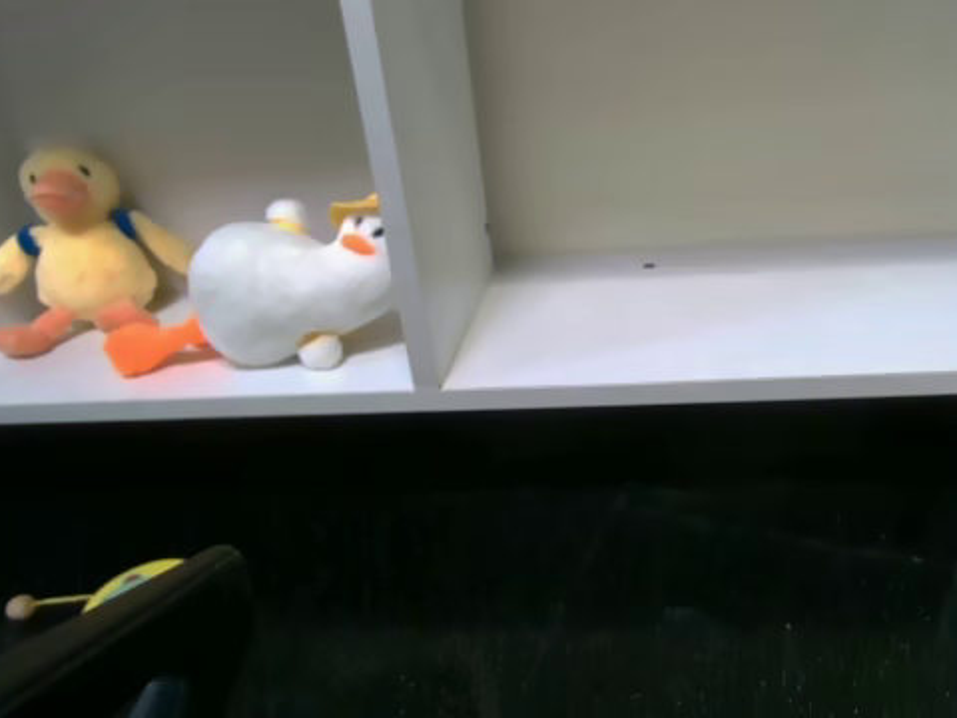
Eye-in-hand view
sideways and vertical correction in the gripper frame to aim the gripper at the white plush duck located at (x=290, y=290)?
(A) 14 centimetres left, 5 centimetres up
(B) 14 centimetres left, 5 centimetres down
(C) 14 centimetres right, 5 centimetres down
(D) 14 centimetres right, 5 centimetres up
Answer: B
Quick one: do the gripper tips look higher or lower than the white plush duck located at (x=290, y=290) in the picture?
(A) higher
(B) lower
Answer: B
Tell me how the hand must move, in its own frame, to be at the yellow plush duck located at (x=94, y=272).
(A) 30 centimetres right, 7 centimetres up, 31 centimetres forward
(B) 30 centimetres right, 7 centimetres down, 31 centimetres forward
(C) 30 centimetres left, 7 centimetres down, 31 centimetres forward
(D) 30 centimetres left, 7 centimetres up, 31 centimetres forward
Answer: C
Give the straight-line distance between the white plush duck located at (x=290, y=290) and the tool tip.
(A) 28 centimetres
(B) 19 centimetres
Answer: A
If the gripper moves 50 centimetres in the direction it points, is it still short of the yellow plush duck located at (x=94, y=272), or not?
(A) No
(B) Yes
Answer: A
